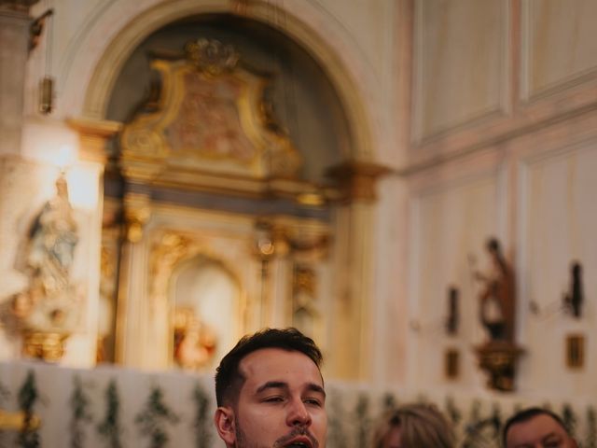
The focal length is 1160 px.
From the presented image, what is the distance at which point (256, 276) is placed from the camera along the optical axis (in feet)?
40.6

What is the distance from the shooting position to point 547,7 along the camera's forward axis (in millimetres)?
10391

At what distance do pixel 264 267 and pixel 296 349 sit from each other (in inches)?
371

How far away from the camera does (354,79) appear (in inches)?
472

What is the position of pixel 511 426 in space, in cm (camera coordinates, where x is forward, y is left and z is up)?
(496, -91, -86)

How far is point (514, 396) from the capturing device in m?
8.84

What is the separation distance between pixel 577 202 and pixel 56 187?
4517 mm

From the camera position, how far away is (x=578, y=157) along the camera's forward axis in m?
9.88

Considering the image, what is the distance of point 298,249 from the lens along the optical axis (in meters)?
12.6

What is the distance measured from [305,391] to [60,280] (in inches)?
290

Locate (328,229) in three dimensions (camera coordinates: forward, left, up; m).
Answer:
(12.67, -0.33, -0.06)

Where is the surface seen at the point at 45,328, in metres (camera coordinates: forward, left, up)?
(9.84, 2.15, -0.88)

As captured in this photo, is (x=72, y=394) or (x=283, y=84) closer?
(x=72, y=394)

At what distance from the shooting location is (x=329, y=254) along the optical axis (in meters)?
12.6

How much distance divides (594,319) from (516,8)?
309cm

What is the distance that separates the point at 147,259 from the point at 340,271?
2061mm

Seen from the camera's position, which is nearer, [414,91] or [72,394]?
[72,394]

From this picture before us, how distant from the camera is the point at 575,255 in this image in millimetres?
9781

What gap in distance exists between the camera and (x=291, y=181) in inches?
491

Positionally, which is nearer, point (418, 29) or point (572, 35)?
point (572, 35)

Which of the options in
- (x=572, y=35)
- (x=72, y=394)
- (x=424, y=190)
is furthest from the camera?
(x=424, y=190)

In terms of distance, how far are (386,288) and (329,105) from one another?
206 cm

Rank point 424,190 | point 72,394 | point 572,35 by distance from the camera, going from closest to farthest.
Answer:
point 72,394 → point 572,35 → point 424,190
